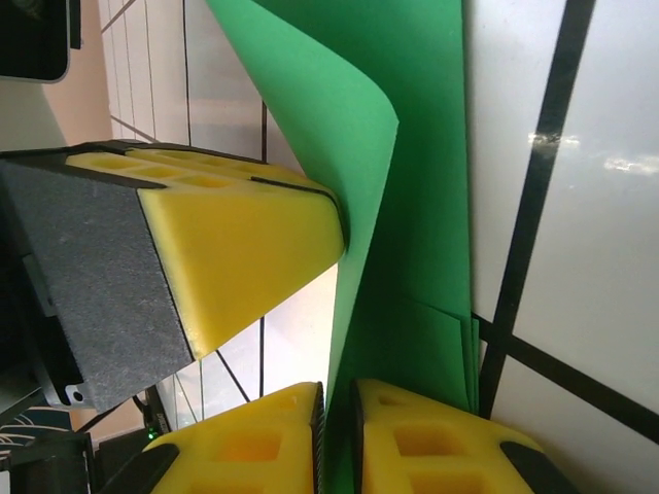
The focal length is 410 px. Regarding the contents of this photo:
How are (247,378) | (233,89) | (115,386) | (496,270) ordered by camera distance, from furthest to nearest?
(247,378) > (233,89) > (115,386) > (496,270)

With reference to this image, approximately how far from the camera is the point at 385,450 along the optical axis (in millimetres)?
62

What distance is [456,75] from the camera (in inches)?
2.75

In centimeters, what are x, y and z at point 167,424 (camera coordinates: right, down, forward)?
(-18.4, 19.7, 46.0)

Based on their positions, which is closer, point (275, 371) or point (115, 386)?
point (115, 386)

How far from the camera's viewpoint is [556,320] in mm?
61

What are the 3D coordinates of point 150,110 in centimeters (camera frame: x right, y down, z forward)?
(-13.5, -10.6, 30.5)

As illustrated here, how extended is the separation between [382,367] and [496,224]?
4.4cm

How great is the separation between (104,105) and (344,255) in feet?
1.957

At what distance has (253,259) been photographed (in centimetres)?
8.2

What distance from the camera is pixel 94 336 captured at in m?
0.087

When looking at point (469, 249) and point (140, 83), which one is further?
point (140, 83)

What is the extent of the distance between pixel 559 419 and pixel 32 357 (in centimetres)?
11.9

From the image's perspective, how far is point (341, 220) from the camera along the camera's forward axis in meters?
0.096

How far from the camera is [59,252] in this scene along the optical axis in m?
0.083

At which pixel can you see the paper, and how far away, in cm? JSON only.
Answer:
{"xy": [412, 206], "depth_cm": 8.2}

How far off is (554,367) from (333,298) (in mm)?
63

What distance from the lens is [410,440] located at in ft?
0.232
